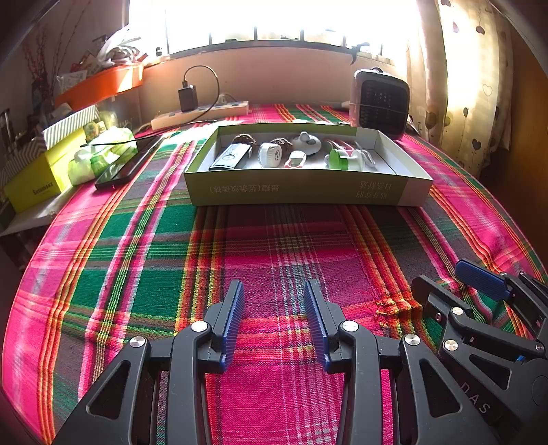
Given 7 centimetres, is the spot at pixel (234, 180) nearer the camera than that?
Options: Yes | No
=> No
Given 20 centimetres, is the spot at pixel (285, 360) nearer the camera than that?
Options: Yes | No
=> Yes
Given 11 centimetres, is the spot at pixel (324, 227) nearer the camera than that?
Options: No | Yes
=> No
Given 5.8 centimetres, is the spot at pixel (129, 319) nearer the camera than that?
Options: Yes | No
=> No
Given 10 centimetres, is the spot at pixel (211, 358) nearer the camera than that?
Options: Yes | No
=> Yes
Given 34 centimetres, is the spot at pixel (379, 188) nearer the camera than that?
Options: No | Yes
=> Yes
